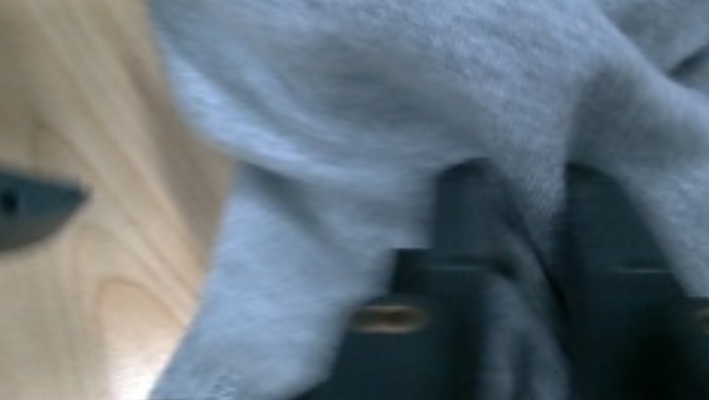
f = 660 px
Checking: how far is point (104, 180) from my camera right now?
Answer:
16.9 cm.
I want to know how far point (583, 110) is from the camera.
Answer:
11.0 cm.
Report the depth value at point (134, 110).
Answer:
17.6 cm.
Is it more than 7.5 cm from the camera to point (456, 146)? True or false?
Answer:
True.
From where this photo was taken, how far away is point (1, 189)?
Answer:
11.4 cm.
What distance is point (680, 162) from the camera at?
Answer:
11.3 cm.
Camera-to-point (240, 89) range?
Answer:
12.9 cm.
